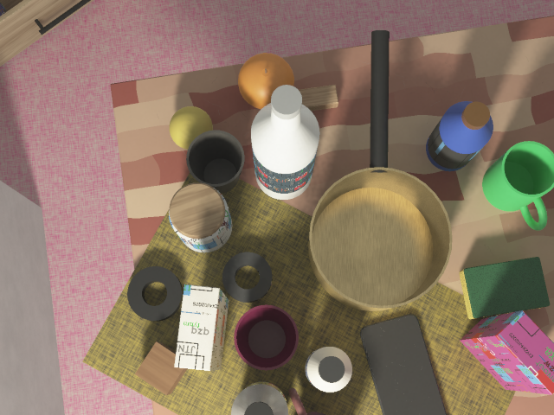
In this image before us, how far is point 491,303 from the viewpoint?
1015mm

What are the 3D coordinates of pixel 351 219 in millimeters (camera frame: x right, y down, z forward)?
(98, 15, 1064)

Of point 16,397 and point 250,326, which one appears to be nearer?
point 250,326

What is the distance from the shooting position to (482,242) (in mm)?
1063

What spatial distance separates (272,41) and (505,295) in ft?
3.363

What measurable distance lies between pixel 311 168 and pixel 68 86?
103.8cm

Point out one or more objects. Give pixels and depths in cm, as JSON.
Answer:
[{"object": "cup", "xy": [215, 160], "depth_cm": 107.9}]

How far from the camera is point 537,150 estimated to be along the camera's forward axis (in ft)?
3.305

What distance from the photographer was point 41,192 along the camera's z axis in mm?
1799

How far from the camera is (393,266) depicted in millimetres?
1052

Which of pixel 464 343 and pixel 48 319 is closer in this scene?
pixel 464 343

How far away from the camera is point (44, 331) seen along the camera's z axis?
5.436ft

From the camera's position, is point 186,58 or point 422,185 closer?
point 422,185

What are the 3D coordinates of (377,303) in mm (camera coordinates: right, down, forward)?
(129, 124, 1043)

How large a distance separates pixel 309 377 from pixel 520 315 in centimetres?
25.2

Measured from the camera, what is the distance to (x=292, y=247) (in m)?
1.061

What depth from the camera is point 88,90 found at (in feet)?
6.049
